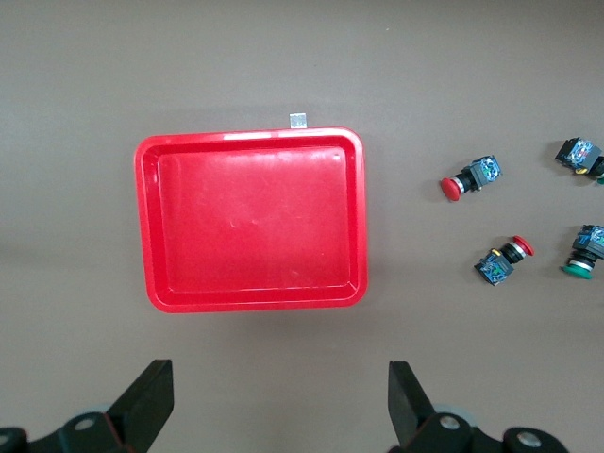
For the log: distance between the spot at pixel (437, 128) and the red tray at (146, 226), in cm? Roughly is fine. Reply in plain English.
Measured in 3D, the distance from the spot at pixel (437, 128) to the red tray at (146, 226) is 46 cm.
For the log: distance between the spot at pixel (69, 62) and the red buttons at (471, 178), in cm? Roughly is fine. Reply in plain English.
Measured in 3D, the distance from the spot at pixel (69, 62) to the red buttons at (471, 178) is 62 cm.
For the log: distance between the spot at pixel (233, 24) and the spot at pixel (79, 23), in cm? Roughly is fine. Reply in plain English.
Measured in 3D, the distance from the spot at pixel (233, 24) to the spot at pixel (79, 23) is 23 cm.
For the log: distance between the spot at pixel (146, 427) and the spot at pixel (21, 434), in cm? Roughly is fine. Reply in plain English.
Measured in 3D, the distance from the spot at pixel (146, 427) to the spot at pixel (21, 434) is 4 cm.
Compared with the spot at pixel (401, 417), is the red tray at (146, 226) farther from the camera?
yes
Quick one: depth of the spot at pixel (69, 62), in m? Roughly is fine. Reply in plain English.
The spot at pixel (69, 62) is at a depth of 0.54 m.
